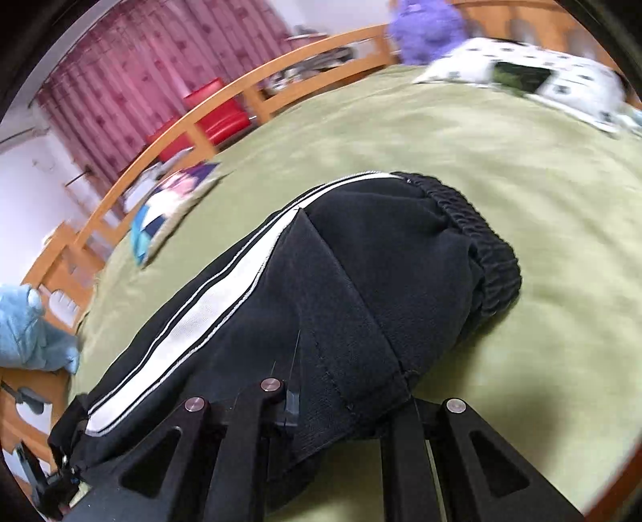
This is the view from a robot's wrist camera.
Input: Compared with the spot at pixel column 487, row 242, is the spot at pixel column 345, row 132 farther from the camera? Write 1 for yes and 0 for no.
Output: 1
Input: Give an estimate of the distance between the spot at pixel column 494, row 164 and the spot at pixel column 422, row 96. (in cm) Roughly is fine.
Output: 41
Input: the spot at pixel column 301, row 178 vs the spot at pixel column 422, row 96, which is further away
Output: spot at pixel column 422, row 96
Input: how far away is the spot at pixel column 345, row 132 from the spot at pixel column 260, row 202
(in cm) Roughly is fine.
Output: 24
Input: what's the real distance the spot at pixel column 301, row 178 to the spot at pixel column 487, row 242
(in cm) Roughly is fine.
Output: 34
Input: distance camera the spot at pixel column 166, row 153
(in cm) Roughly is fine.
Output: 160
